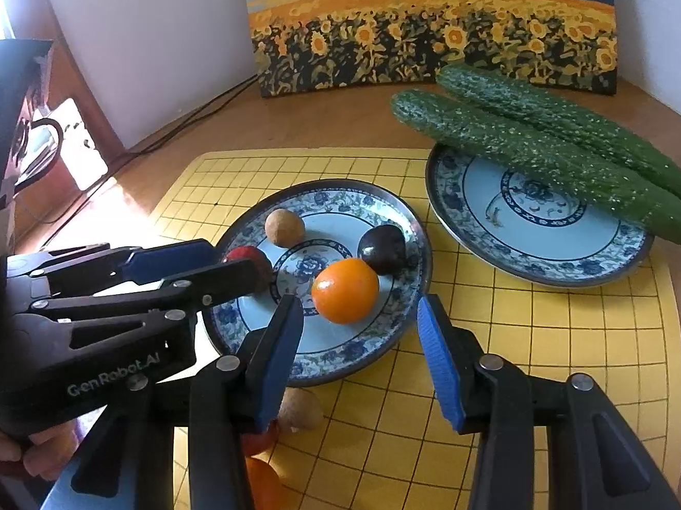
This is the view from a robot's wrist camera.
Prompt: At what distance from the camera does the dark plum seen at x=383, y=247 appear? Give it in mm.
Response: 171 mm.

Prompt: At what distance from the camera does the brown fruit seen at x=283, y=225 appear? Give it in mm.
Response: 197 mm.

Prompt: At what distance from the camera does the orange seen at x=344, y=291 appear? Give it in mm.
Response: 149 mm.

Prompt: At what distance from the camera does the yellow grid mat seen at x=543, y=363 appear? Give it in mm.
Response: 132 mm.

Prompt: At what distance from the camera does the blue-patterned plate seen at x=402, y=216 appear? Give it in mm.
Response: 200 mm.

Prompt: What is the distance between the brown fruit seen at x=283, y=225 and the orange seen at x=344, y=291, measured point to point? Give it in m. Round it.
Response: 0.07 m.

